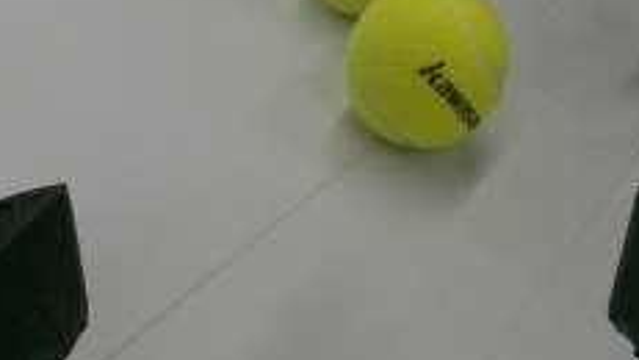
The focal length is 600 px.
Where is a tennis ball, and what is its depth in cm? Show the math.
Location: (430, 40)
Edges: (347, 65), (507, 65)
Span in pixels = 507 - 347 = 160 px
Physical span ≈ 6.2 cm
Distance from the camera = focal length * physical span / span in pixels = 600 * 6.2 / 160 = 23.2 cm
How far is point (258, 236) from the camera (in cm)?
22.3
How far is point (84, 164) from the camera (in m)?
0.233
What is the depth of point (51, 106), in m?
0.251
